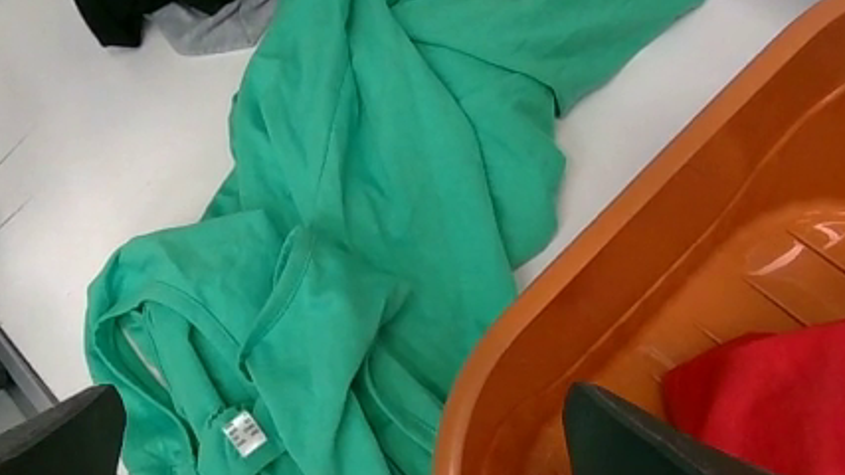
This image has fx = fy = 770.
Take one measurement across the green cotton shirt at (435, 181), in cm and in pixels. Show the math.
True span ≈ 19.2 cm
Endpoints: (243, 89), (551, 237)
Span in pixels = √((551 - 243)² + (237 - 89)²) = 342 px
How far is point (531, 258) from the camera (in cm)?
41.2
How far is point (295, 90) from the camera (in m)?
0.424
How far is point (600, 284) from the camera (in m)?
0.264
